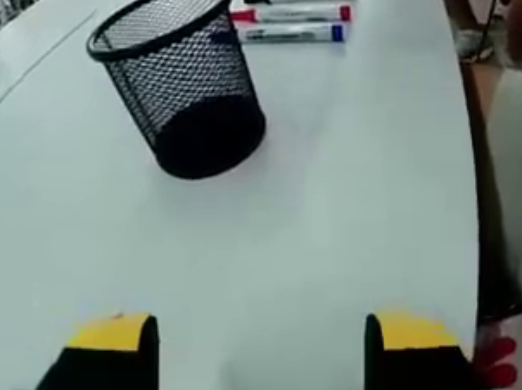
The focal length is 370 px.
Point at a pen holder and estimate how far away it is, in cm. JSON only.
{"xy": [170, 50], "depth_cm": 16.9}
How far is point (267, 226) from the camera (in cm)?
19.1
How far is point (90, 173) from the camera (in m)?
0.26
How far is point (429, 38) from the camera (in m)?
0.28
